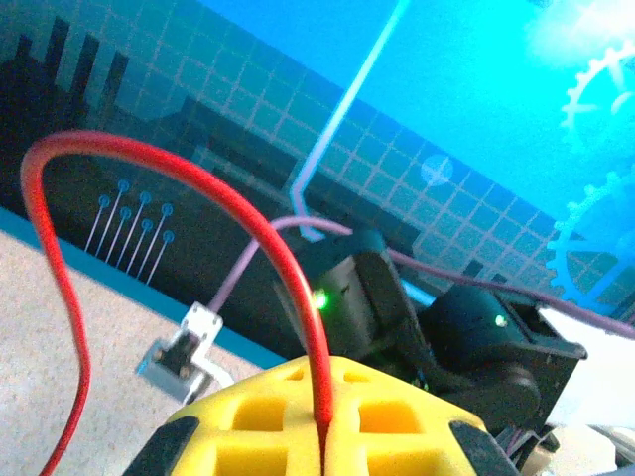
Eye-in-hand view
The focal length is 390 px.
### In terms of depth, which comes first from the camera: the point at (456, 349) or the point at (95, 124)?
Of the point at (456, 349) and the point at (95, 124), the lower depth value goes to the point at (456, 349).

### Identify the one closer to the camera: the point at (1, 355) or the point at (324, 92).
For the point at (1, 355) versus the point at (324, 92), closer to the camera is the point at (1, 355).

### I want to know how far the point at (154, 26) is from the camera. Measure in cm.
The point at (154, 26) has a depth from the camera of 49.6 cm.

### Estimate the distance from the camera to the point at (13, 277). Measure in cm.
The z-distance from the camera to the point at (13, 277) is 49.4 cm.

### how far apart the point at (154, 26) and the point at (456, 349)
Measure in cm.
The distance of the point at (154, 26) from the point at (456, 349) is about 52.5 cm.

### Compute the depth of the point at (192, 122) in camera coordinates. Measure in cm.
From the viewpoint of this photo, the point at (192, 122) is 53.3 cm away.

